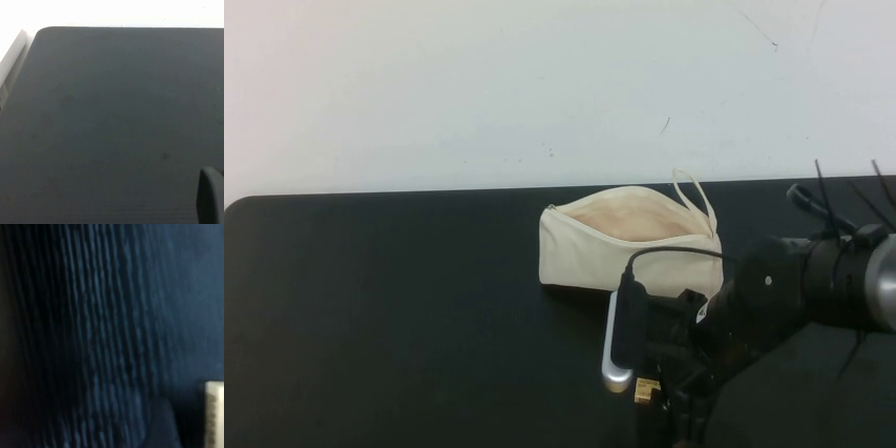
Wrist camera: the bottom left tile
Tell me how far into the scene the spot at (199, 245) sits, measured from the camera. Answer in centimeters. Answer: 11.9 centimeters
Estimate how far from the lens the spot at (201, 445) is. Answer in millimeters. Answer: 118 millimeters
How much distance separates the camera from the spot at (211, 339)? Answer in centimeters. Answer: 11.8 centimeters
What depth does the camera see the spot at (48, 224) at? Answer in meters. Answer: 0.118 meters
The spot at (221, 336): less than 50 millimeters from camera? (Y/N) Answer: N
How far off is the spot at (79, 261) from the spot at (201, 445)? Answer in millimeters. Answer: 84 millimeters
